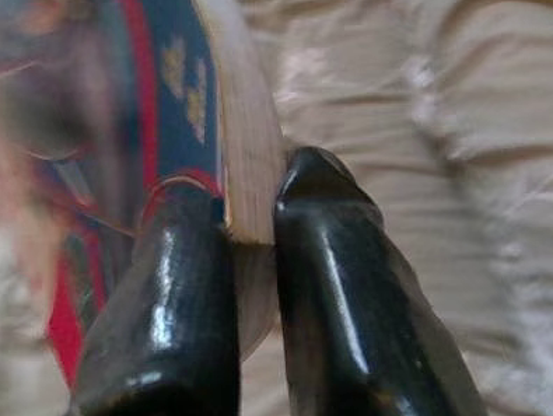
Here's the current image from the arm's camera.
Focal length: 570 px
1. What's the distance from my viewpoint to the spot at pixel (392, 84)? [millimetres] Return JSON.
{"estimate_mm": 512}
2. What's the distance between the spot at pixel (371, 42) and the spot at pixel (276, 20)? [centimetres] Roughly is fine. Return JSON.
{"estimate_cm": 10}
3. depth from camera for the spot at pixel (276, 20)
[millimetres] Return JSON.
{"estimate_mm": 565}
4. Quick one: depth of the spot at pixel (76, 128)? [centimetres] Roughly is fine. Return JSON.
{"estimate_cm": 16}
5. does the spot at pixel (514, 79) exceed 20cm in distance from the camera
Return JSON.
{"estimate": true}
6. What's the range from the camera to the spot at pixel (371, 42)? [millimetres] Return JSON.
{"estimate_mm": 546}
